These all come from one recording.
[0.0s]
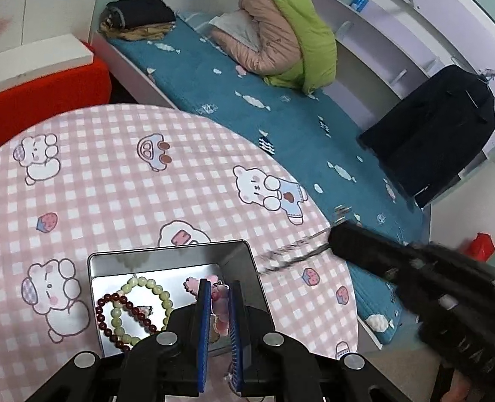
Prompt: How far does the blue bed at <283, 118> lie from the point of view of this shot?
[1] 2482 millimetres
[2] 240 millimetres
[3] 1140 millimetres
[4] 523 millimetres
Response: [3] 1140 millimetres

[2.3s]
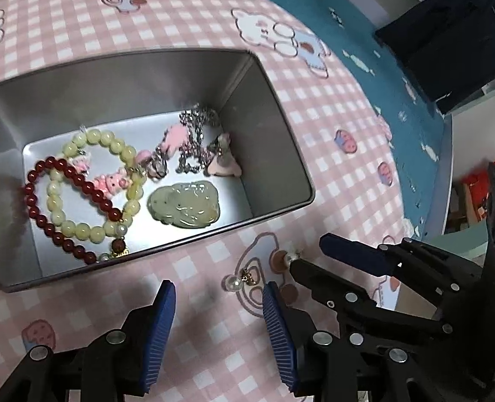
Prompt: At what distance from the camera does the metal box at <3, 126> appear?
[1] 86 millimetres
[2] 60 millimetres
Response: [1] 86 millimetres

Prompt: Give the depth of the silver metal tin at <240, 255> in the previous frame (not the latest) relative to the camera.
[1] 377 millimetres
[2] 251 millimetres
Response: [2] 251 millimetres

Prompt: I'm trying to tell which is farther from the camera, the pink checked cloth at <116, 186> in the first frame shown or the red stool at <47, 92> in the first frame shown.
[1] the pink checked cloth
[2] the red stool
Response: [2] the red stool

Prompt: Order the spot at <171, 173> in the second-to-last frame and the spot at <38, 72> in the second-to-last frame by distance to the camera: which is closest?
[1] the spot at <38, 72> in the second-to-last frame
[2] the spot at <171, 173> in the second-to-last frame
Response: [2] the spot at <171, 173> in the second-to-last frame

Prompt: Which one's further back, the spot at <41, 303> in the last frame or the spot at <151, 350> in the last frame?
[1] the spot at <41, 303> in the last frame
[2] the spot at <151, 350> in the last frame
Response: [1] the spot at <41, 303> in the last frame

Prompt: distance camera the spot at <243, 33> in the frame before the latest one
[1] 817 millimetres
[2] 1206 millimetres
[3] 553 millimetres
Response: [2] 1206 millimetres

